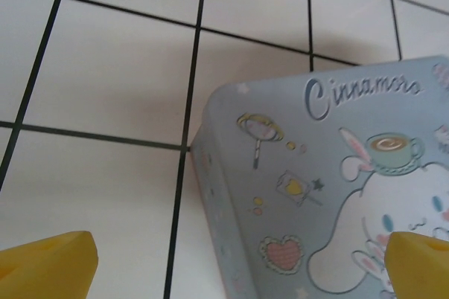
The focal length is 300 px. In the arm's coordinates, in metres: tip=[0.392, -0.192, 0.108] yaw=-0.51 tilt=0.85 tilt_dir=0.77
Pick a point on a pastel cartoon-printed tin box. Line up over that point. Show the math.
Pastel cartoon-printed tin box: at (320, 163)
Where the gripper would land: (189, 244)
Gap right in the image ≈ 0.046 m
Gap up in the image ≈ 0.036 m
Image right, in the arm's axes = (cos(yaw), sin(yaw)) = (cos(-0.51), sin(-0.51)) = (0.873, -0.488)
Image up, in the arm's axes = (-sin(yaw), cos(yaw)) = (0.488, 0.873)
Move = gap right * image right + gap up * image up = 0.046 * (0.873, -0.488) + 0.036 * (0.488, 0.873) = (0.058, 0.009) m
Goal = tip + move = (0.392, -0.192) + (0.058, 0.009) = (0.450, -0.183) m
Distance to move = sqrt(0.058^2 + 0.009^2) = 0.059 m
Already lined up (within 0.02 m)? 0.059 >= 0.02, so no
